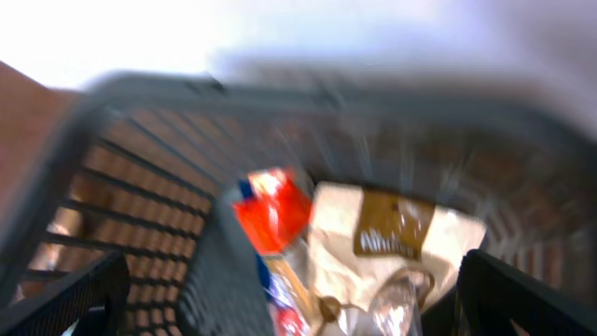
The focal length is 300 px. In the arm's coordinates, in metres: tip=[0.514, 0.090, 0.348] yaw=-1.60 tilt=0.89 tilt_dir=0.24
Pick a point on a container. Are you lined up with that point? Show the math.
Container: at (162, 136)
Going straight down, the gripper lands at: (369, 294)
Gap right in the picture ≈ -0.214 m
Gap up in the picture ≈ 0.169 m
Picture right, in the arm's axes = (cos(yaw), sin(yaw)) = (cos(-1.60), sin(-1.60)) = (-0.029, -1.000)
Picture up, in the arm's axes = (-sin(yaw), cos(yaw)) = (1.000, -0.029)
Move = gap right × picture right + gap up × picture up = -0.214 × (-0.029, -1.000) + 0.169 × (1.000, -0.029) = (0.175, 0.209) m
Target = tip + move = (0.514, 0.090) + (0.175, 0.209) = (0.689, 0.299) m
Length of the move = √(0.175² + 0.209²) = 0.273 m
Lined up (within 0.02 m)? 0.273 ≥ 0.02, so no
